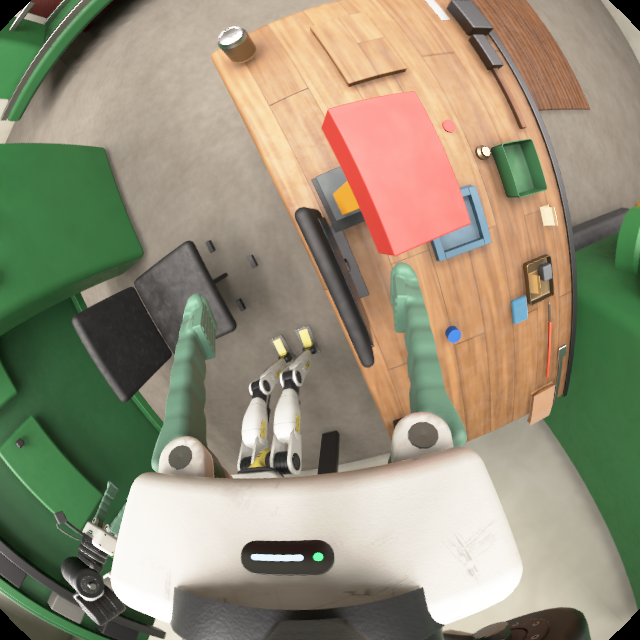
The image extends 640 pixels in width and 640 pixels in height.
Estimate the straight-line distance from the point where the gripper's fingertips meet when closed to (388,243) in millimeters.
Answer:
99

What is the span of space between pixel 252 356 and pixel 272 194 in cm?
114.7

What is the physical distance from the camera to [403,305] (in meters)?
0.138

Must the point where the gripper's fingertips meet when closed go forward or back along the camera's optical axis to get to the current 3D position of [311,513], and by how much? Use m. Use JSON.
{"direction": "back", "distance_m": 0.131}

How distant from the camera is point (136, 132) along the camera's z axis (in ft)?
4.064

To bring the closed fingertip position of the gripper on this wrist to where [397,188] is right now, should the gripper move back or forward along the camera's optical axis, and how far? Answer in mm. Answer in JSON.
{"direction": "forward", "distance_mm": 23}

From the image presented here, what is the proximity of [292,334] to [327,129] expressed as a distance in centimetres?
161.6

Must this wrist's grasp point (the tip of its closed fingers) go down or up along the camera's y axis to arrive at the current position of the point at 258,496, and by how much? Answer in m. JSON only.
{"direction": "down", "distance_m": 0.056}

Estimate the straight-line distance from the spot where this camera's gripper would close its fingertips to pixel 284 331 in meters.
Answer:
1.618

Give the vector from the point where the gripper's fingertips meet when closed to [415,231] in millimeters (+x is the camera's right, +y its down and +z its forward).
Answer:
(99, -63, 36)

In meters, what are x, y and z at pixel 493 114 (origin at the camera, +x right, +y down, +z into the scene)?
(0.516, -0.612, 0.475)

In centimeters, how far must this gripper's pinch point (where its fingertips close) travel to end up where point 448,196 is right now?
17.1

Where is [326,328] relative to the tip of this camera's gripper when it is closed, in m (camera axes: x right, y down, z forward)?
(0.058, 0.073, 1.562)

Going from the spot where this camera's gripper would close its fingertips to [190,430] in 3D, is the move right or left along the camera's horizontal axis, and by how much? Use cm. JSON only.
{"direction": "left", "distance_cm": 3.5}

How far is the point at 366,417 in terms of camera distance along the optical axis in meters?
2.030

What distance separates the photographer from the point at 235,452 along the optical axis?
7.897ft

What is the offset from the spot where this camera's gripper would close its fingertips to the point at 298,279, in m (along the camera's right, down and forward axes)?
(-0.121, -0.239, 1.444)

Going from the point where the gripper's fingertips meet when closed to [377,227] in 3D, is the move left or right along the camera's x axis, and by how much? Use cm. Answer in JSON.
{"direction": "right", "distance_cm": 6.7}

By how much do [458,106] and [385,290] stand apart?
614 mm

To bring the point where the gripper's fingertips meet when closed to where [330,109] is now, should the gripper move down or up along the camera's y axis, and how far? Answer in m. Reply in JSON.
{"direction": "up", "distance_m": 0.163}
